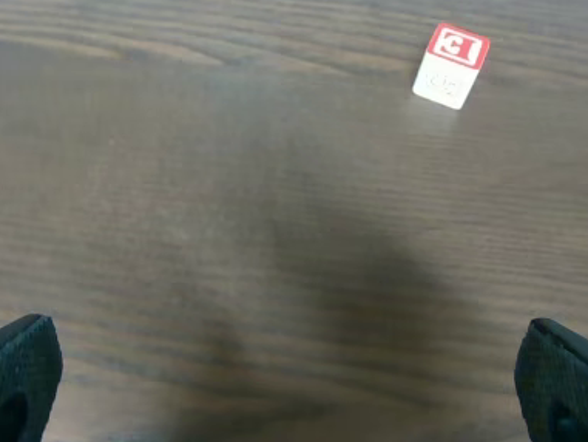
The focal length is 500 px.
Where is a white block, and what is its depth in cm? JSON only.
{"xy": [457, 48], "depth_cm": 27.0}
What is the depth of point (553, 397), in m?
0.084
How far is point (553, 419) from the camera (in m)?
0.084
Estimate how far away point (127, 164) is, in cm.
24.7
